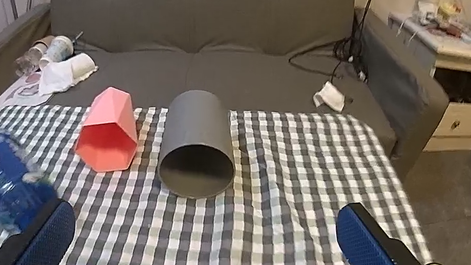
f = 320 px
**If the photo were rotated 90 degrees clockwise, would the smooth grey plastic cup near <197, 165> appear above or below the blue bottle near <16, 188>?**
Below

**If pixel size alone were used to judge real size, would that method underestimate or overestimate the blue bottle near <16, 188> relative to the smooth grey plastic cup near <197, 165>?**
Overestimate

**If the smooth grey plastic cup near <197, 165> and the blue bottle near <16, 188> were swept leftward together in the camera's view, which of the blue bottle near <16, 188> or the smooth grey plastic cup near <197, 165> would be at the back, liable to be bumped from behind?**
The smooth grey plastic cup

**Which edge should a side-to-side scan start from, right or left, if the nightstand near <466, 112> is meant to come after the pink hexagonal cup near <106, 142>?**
Left

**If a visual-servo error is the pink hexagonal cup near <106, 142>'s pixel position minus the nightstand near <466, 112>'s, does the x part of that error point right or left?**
Left

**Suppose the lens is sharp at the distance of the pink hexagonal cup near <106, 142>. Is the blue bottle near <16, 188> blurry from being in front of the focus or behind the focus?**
In front of the focus

